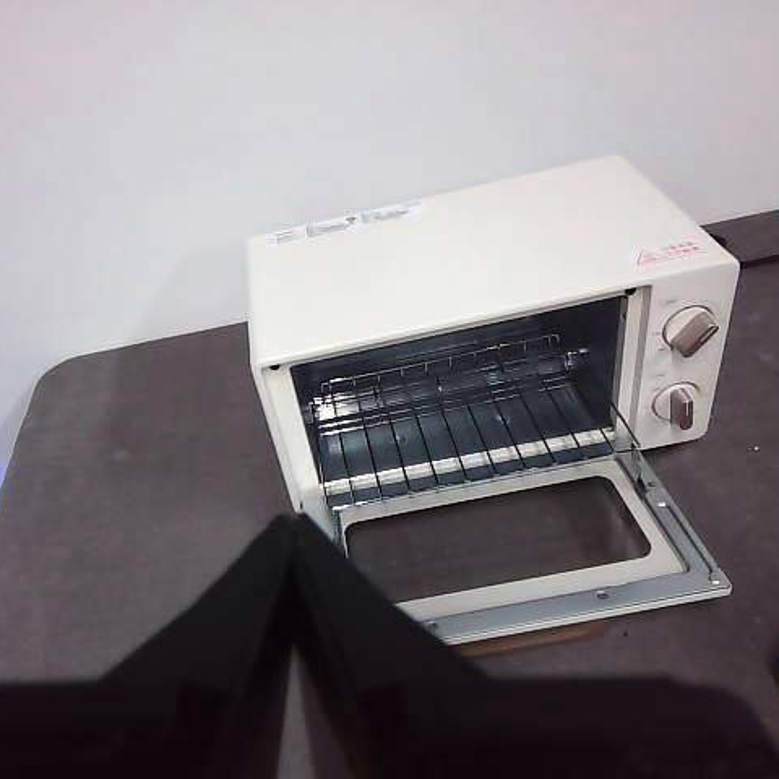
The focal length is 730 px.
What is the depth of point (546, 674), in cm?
53.8
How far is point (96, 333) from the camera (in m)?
0.977
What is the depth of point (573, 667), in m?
0.537
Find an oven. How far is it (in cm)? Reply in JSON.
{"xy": [471, 356], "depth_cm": 76.1}
